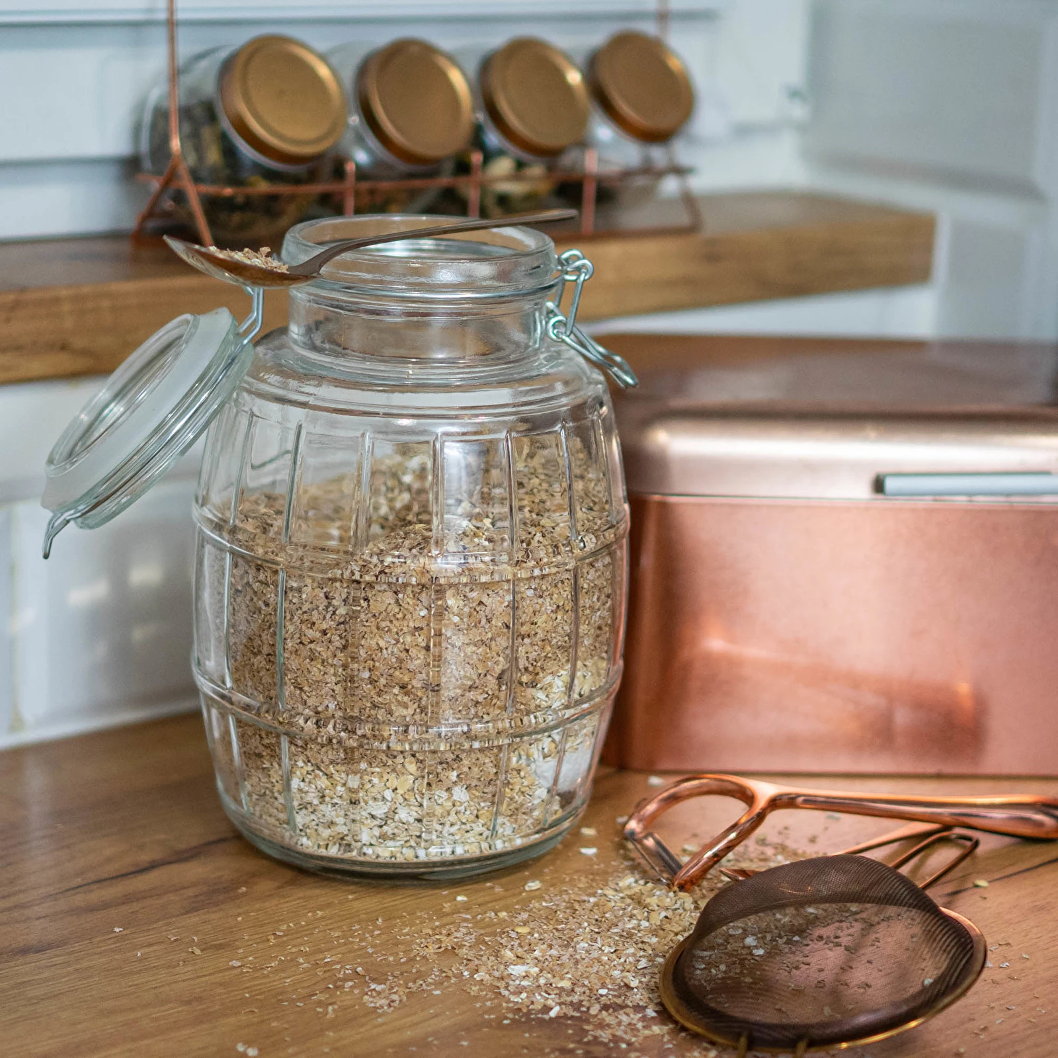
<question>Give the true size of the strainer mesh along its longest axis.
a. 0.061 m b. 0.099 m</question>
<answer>b</answer>
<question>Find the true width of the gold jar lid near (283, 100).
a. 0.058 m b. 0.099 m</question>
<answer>a</answer>
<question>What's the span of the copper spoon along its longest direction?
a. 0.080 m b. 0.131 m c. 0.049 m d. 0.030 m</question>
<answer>b</answer>
